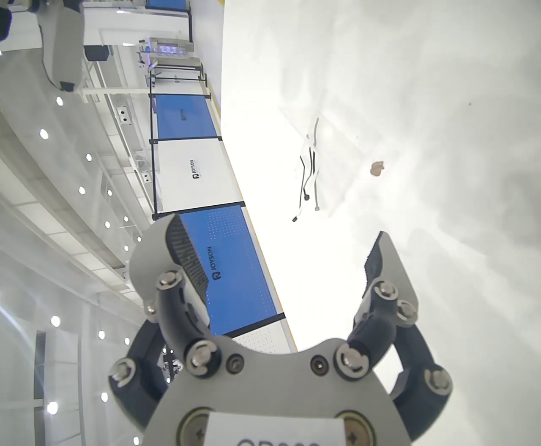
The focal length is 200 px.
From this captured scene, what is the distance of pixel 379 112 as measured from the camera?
5.88 inches

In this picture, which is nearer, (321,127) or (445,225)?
(445,225)

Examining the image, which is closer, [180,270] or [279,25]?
[180,270]

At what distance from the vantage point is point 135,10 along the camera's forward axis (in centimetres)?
372.9

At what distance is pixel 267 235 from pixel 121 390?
1.211 feet

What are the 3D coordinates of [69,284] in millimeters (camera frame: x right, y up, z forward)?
(-4689, -1397, 4295)

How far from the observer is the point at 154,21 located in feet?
13.06

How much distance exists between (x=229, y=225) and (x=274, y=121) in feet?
7.19

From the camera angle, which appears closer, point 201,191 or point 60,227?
point 201,191

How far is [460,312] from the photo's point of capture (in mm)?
121

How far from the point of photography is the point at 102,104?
4319mm

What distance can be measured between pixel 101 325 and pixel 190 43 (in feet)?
24.08

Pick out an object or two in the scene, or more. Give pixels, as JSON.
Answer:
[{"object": "zip ties", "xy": [310, 178]}]

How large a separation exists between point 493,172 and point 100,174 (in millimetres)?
6907

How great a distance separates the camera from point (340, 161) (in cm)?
19.7

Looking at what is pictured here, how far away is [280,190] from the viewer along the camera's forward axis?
1.094ft

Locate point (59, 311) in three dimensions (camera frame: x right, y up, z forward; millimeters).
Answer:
(-4519, -1842, 3888)

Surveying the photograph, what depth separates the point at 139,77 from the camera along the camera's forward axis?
4367 millimetres
